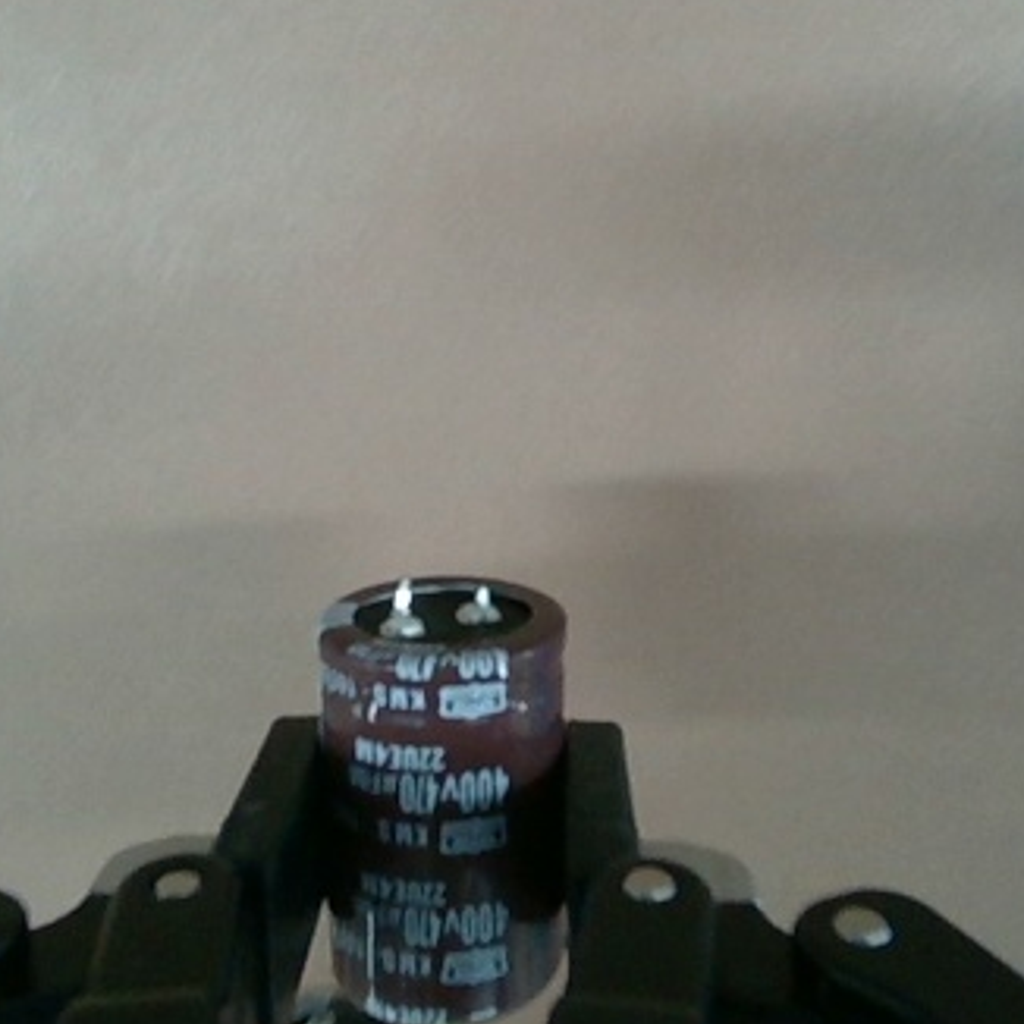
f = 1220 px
So how long's the capacitor @ (444, 780)? [inches] Reply in plain English.

Maybe 2.0 inches.

Hey, how wide's the capacitor @ (444, 780)? [inches] Reply in plain English.

My estimate is 1.0 inches.

